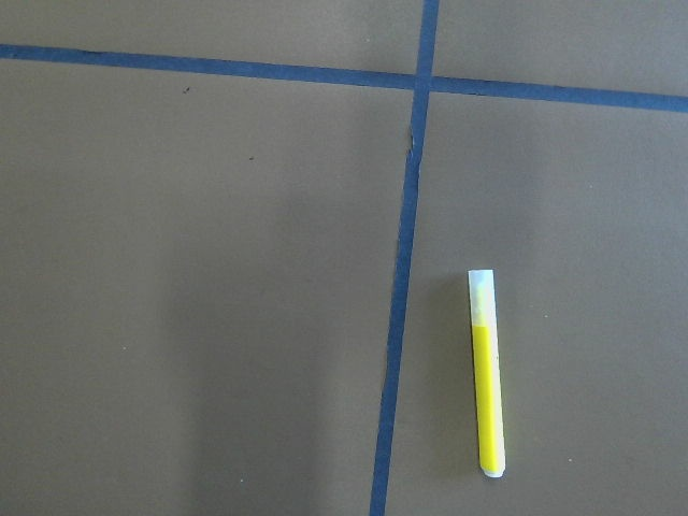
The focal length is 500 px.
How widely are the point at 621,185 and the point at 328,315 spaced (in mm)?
210

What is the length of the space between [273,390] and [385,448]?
3.32 inches

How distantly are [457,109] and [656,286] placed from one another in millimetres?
173

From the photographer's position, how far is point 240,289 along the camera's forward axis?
0.34 metres

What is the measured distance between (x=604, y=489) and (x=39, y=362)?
392mm

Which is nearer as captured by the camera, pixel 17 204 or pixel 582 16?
pixel 582 16

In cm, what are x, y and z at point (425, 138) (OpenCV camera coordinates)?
(5.3, -7.9, 33.1)

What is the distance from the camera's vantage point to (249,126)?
0.34m

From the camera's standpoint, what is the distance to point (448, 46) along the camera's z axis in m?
0.33

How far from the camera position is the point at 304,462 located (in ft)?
1.10

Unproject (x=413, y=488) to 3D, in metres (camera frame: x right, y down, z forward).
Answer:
(0.045, 0.155, 0.331)

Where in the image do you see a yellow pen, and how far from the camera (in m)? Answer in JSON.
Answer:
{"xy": [487, 371], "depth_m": 0.322}

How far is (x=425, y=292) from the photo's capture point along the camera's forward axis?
0.33m

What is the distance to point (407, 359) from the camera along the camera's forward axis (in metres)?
0.33

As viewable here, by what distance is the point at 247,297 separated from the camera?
1.109 ft

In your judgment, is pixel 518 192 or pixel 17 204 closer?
pixel 518 192

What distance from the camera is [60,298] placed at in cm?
34.6
